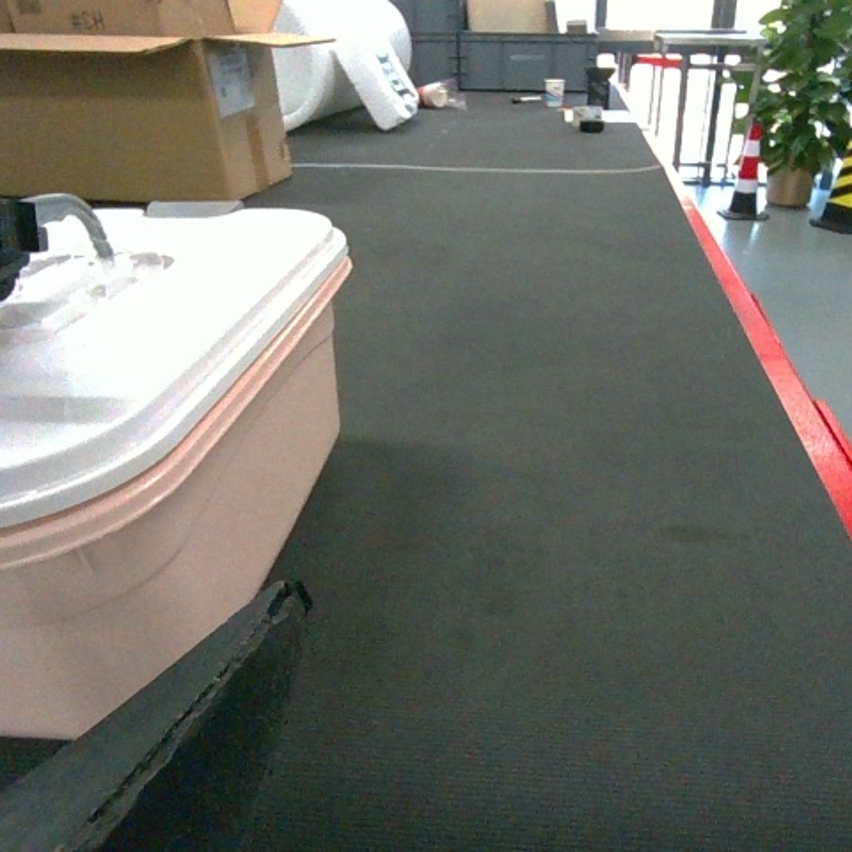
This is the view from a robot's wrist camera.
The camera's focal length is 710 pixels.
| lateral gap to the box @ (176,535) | 149 mm to the left. |
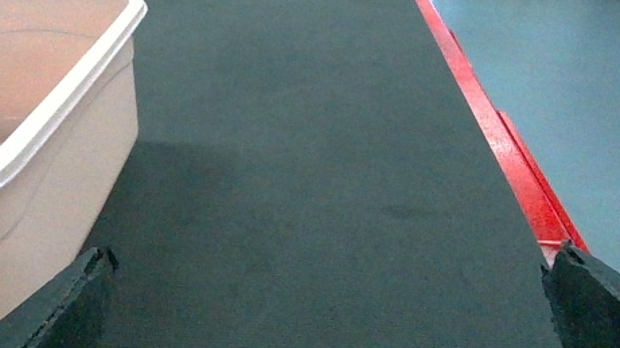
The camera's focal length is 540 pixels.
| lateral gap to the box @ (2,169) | 139 mm to the left. |
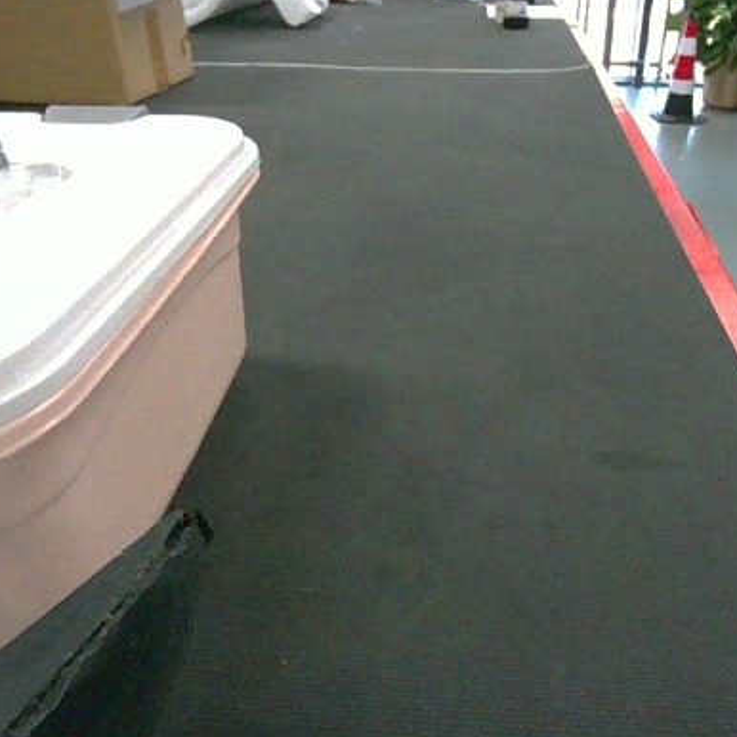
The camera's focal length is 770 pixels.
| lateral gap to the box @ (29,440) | 141 mm to the left. |
